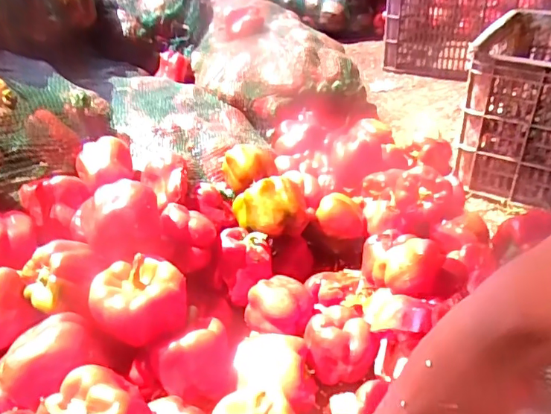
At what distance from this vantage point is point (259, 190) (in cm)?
73.8

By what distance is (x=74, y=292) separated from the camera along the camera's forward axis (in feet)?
2.008

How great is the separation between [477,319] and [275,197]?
1.376 feet

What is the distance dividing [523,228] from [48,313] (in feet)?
2.351

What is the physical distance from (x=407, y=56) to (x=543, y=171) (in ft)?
2.996

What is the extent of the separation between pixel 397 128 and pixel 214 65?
0.513 meters

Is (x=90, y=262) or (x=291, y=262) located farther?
(x=291, y=262)

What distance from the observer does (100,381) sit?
20.05 inches

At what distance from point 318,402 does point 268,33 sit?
3.335 feet

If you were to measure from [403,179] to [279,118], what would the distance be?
0.411m

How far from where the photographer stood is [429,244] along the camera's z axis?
67.6 centimetres

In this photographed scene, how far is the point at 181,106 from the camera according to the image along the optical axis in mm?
1048

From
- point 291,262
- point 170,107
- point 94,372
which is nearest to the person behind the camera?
point 94,372

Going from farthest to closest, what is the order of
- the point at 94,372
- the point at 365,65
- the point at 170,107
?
the point at 365,65, the point at 170,107, the point at 94,372

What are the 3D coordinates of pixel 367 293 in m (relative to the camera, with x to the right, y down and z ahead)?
(0.141, 0.131, 0.749)

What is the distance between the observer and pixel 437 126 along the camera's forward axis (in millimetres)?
1320

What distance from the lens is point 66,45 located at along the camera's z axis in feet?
3.533

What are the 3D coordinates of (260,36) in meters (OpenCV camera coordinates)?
(-0.042, -0.471, 1.350)

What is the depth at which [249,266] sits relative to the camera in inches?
28.34

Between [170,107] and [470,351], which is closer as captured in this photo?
[470,351]

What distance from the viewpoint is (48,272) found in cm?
61.1

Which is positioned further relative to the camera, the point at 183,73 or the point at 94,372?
the point at 183,73

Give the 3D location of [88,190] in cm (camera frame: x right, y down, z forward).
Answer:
(-28.9, -2.6, 76.0)
